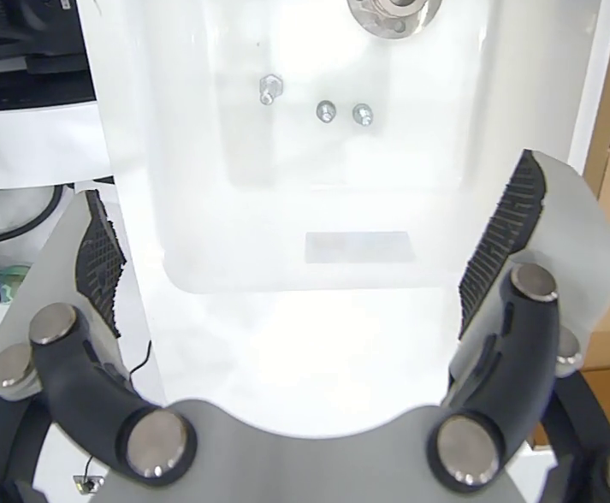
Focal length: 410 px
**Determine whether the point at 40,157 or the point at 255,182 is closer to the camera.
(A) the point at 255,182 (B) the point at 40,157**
(A)

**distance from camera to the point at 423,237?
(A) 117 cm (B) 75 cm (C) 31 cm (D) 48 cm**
(C)

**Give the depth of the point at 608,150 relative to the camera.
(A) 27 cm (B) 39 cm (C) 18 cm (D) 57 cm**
(A)

